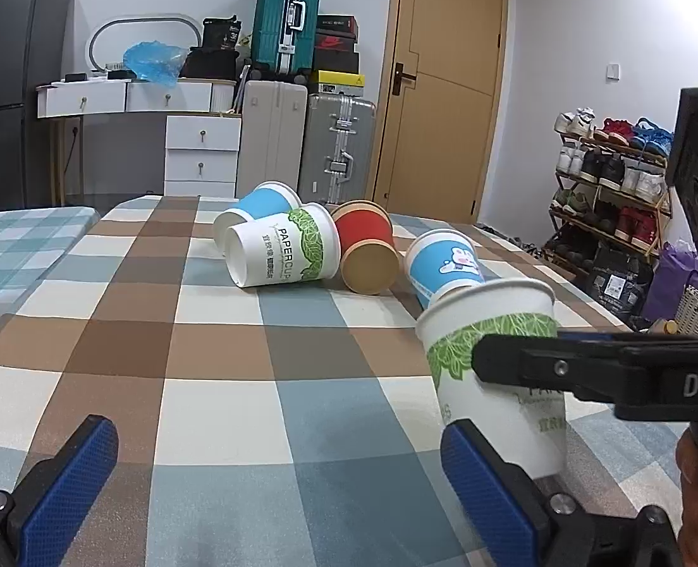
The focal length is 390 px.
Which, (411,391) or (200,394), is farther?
(411,391)

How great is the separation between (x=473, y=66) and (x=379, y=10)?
906 millimetres

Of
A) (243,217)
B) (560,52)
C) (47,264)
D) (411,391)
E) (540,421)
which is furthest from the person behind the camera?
(560,52)

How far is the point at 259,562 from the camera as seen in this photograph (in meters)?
0.133

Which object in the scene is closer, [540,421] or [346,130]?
[540,421]

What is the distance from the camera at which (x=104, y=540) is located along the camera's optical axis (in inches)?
4.54

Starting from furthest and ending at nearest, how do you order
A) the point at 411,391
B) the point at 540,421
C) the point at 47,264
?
the point at 47,264
the point at 411,391
the point at 540,421

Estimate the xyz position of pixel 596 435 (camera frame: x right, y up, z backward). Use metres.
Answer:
(0.213, -0.117, -0.259)

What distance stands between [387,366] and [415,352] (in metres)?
0.039

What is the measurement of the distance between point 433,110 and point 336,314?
2.890 meters

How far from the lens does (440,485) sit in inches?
7.72

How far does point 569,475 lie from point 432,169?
3026 millimetres

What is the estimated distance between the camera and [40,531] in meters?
0.048

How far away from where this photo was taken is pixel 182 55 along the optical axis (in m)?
1.789

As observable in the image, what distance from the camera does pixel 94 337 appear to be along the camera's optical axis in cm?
24.6

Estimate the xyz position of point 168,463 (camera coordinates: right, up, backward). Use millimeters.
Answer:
(-90, -92, -168)

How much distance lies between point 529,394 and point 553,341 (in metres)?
0.026

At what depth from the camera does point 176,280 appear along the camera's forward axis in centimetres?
35.9

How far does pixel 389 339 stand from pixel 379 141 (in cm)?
266.4

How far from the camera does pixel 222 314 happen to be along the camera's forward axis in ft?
1.043

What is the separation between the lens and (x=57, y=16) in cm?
142.3

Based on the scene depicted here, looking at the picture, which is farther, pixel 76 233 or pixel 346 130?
pixel 346 130

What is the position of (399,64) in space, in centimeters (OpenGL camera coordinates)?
(43.4, 162.1, -255.7)
